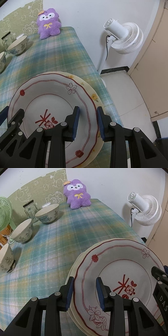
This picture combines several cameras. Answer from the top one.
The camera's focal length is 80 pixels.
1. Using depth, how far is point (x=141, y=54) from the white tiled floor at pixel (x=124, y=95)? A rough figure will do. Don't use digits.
Twenty-five inches.
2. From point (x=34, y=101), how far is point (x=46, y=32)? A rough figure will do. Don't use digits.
Fifteen inches.
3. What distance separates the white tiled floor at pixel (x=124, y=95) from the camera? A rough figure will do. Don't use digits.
Thirty-nine inches.
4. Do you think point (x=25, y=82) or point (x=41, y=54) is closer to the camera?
Point (x=25, y=82).
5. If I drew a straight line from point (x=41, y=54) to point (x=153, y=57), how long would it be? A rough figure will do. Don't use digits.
Forty-three inches.
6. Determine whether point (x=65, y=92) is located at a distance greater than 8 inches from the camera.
No.
